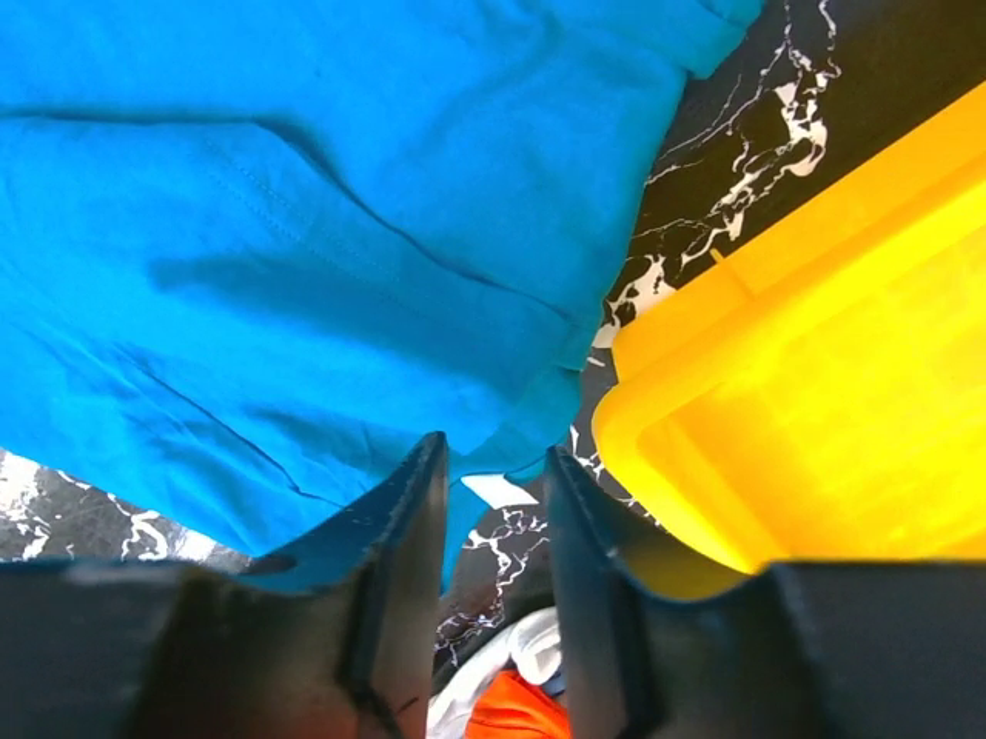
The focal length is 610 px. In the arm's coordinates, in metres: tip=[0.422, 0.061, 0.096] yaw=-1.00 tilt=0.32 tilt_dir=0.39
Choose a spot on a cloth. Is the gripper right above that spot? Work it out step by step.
Cloth: at (313, 234)
Where the gripper would land: (483, 349)
Offset right in the image ≈ -0.053 m
Offset up in the image ≈ 0.033 m
Image right, in the arm's axes = (cos(yaw), sin(yaw)) = (cos(-1.00), sin(-1.00)) = (0.540, -0.841)
Image up, in the arm's axes = (-sin(yaw), cos(yaw)) = (0.841, 0.540)
Move = offset right × image right + offset up × image up = -0.053 × (0.540, -0.841) + 0.033 × (0.841, 0.540) = (-0.001, 0.062) m
New position = tip + move = (0.422, 0.061) + (-0.001, 0.062) = (0.421, 0.123) m
Length of the move = √((-0.001)² + 0.062²) = 0.062 m
Lined up (within 0.02 m)? 0.062 ≥ 0.02, so no
